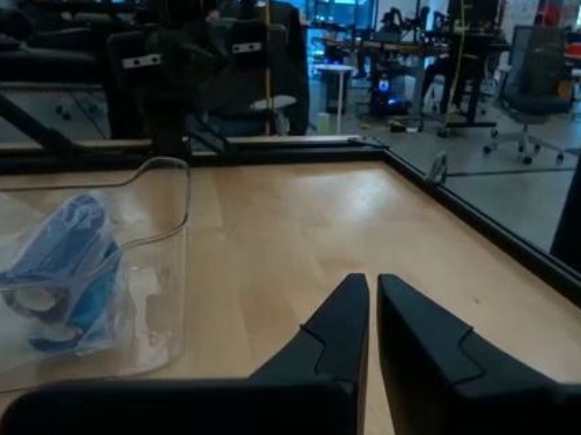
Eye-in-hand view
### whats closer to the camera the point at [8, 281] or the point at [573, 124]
point at [8, 281]

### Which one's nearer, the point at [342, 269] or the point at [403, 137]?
point at [342, 269]

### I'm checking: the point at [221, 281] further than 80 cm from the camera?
No

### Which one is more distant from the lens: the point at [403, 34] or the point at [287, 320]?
point at [403, 34]

